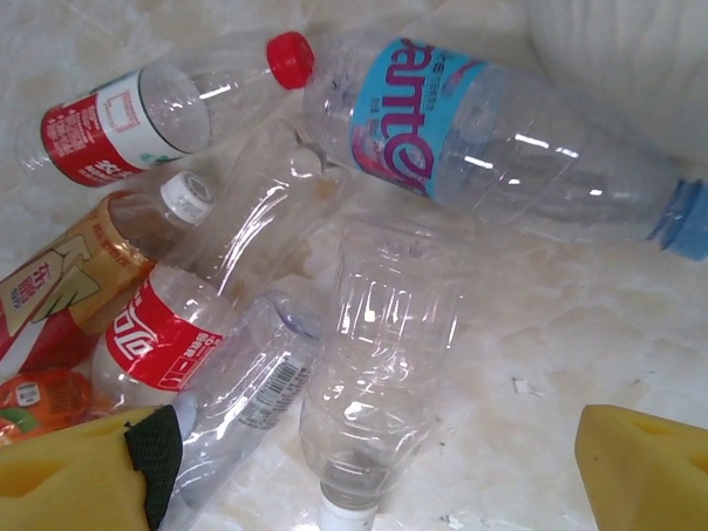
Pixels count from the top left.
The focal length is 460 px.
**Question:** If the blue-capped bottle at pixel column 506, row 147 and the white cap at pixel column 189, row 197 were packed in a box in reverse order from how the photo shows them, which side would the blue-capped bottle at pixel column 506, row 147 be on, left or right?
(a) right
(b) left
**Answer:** (b) left

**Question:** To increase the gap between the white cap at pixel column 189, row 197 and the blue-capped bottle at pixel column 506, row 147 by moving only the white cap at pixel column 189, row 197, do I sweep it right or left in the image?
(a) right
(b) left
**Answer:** (b) left

